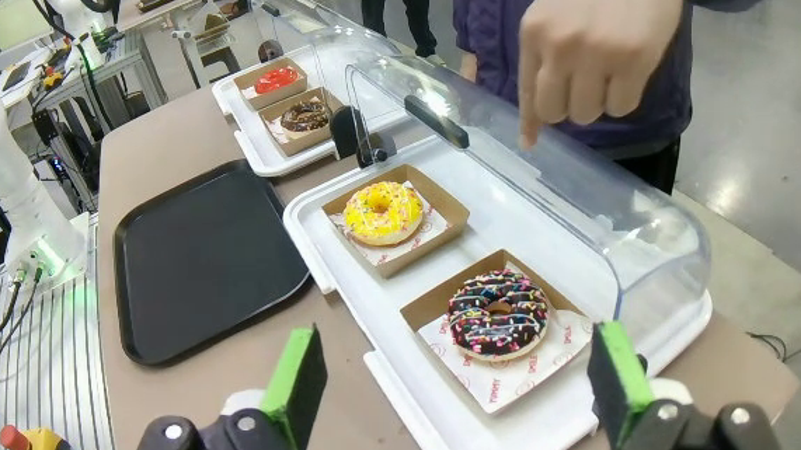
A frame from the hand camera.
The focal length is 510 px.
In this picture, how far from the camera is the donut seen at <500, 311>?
44.3 cm
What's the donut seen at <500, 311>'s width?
9.1 cm
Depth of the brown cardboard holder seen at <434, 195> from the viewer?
62.6 cm
